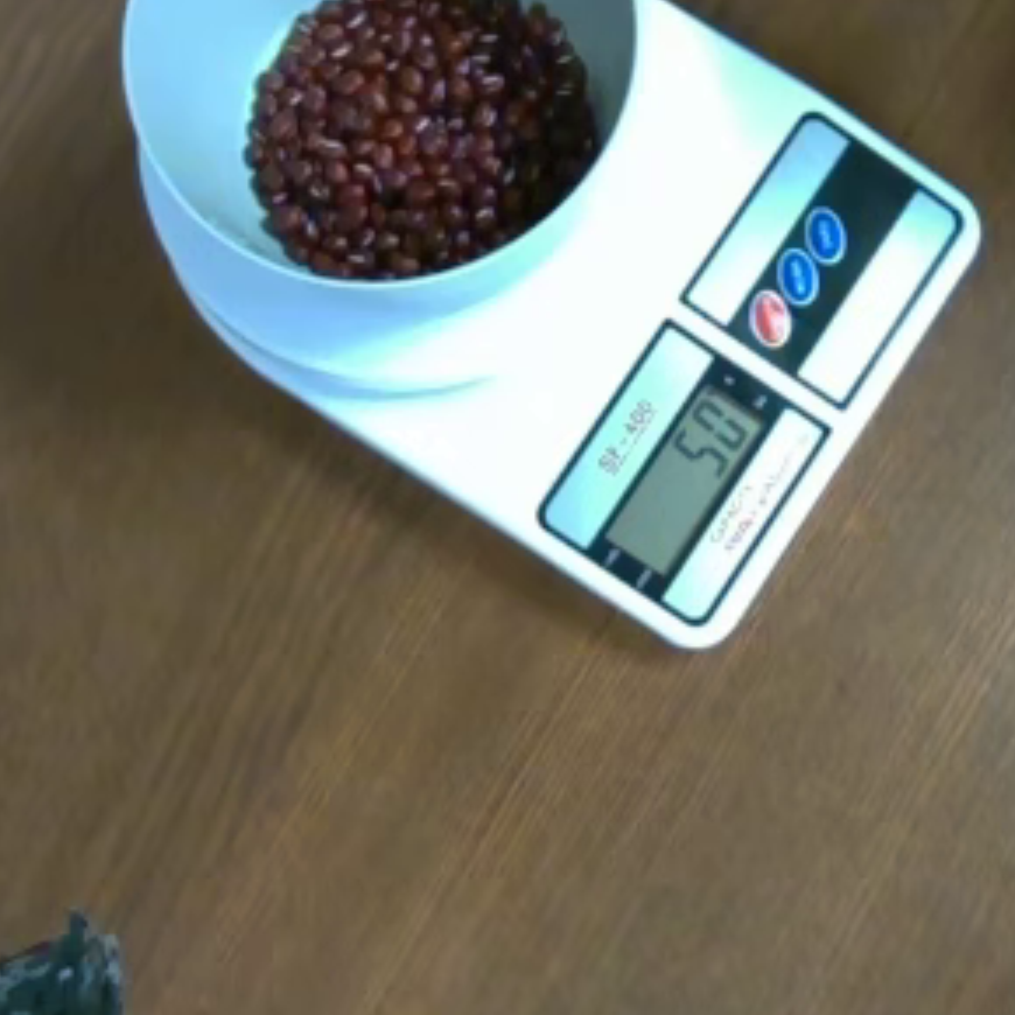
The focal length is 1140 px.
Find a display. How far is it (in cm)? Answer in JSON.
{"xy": [708, 449], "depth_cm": 31.5}
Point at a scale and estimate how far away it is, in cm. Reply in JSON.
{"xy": [708, 334], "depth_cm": 31.6}
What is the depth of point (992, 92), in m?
0.344
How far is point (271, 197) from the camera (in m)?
0.297
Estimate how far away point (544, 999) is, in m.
0.318
